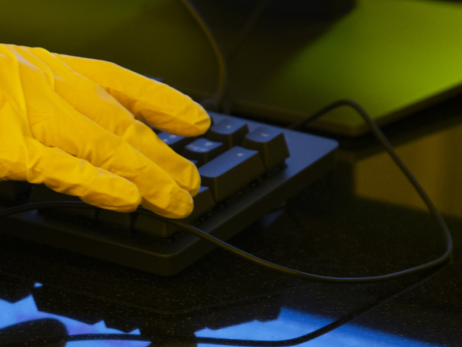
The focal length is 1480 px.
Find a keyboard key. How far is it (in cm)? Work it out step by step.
Pixel: (231, 171)
Endpoints: (202, 184), (262, 158)
Size in pixels = sqrt((262 - 202)^2 + (184 - 158)^2) = 65 px
Physical size: about 3.4 cm
Depth = focal length * physical size / size in pixels = 1480 * 3.4 / 65 = 77.4 cm
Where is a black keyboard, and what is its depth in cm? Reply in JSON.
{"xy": [96, 234], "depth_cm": 75.9}
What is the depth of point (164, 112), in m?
0.778
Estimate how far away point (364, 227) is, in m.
0.804
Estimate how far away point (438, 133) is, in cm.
91.5
